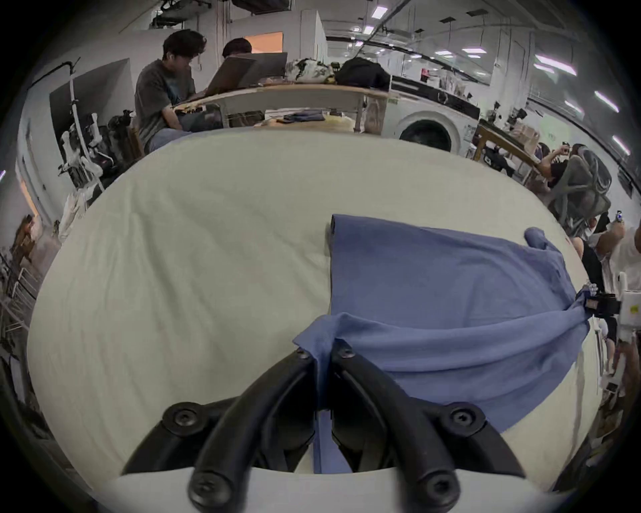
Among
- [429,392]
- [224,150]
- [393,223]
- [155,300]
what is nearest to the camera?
[429,392]

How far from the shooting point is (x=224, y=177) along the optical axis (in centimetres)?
32.2

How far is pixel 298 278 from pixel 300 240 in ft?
0.172

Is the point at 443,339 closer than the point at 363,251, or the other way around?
the point at 443,339

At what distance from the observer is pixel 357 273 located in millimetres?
194

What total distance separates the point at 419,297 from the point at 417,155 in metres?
0.527

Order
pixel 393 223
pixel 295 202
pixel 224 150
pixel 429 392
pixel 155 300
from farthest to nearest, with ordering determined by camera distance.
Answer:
pixel 224 150 → pixel 295 202 → pixel 393 223 → pixel 155 300 → pixel 429 392

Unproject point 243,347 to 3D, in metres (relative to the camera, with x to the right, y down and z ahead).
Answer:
(-0.066, 0.077, 0.143)

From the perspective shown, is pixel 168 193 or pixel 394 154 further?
pixel 394 154

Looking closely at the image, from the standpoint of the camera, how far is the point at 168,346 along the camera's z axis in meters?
0.130

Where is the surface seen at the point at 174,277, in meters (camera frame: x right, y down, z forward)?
(-0.169, 0.024, 0.177)

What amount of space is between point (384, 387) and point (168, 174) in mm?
560

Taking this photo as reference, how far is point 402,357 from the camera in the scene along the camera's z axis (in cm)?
13.5

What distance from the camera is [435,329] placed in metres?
0.156

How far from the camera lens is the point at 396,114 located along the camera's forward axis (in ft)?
2.475

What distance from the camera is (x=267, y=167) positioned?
13.97 inches

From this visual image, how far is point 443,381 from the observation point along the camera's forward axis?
12.2 centimetres

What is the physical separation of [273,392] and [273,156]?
0.454 m

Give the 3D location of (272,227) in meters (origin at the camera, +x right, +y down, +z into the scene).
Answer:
(-0.062, -0.039, 0.237)

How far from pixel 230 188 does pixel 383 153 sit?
0.411m

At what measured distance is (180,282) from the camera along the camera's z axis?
174mm

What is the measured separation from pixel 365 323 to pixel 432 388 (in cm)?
8.8

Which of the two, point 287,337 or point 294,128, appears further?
point 294,128
